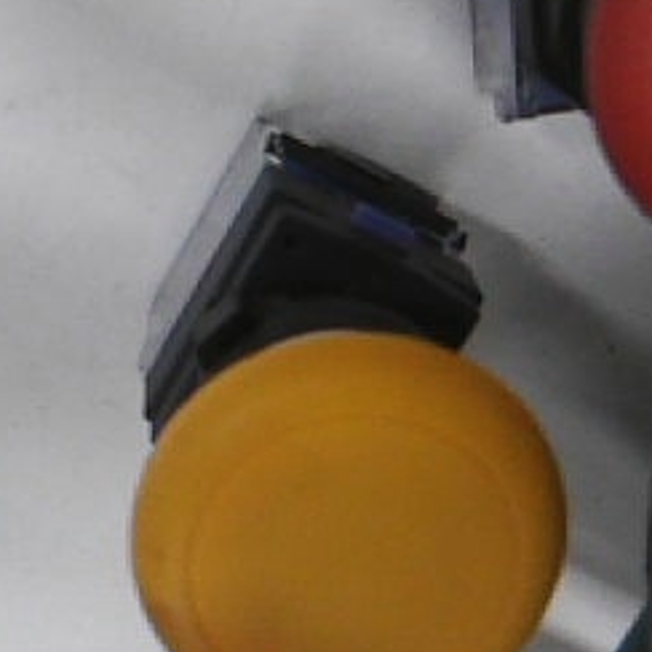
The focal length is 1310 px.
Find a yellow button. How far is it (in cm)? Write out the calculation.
Pixel: (351, 501)
Endpoints: (137, 517), (561, 545)
Apparent span = sqrt((561 - 137)^2 + (545 - 517)^2) = 425 px
Real span ≈ 3.7 cm
Depth = focal length * real span / apparent span = 1310 * 3.7 / 425 = 11.4 cm
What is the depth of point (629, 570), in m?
0.21
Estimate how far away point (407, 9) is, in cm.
17.5
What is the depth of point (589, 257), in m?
0.19
